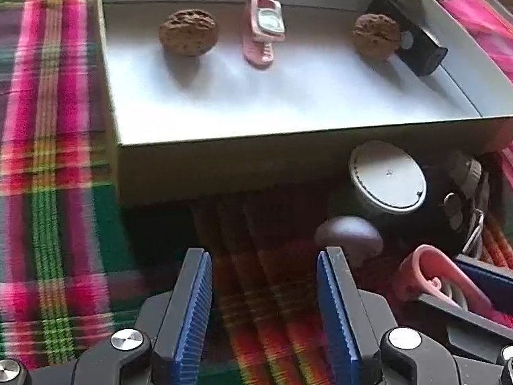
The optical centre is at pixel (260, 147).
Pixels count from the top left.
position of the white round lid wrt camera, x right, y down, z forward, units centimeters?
(4.7, 0.8, 15.6)
